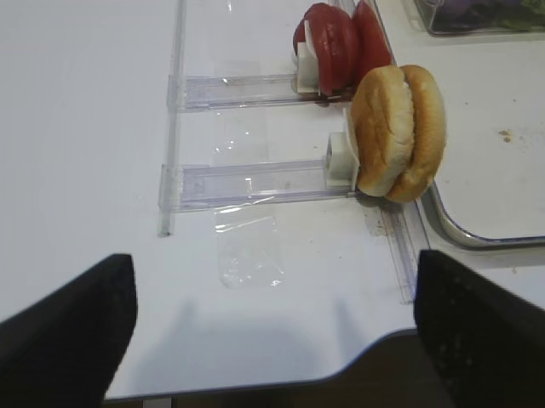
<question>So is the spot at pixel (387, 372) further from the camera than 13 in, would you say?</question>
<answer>No.</answer>
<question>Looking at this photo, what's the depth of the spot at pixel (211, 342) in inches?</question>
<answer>10.3</answer>
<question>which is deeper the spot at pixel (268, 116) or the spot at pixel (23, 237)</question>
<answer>spot at pixel (268, 116)</answer>
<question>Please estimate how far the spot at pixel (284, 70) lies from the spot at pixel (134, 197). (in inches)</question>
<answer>7.2</answer>
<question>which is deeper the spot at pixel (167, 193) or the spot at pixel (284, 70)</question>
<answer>spot at pixel (284, 70)</answer>
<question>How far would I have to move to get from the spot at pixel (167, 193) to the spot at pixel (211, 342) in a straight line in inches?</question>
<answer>4.6</answer>
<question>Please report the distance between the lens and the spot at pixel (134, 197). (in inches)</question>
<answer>12.6</answer>
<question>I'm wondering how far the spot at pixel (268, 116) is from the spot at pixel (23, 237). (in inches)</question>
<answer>8.3</answer>
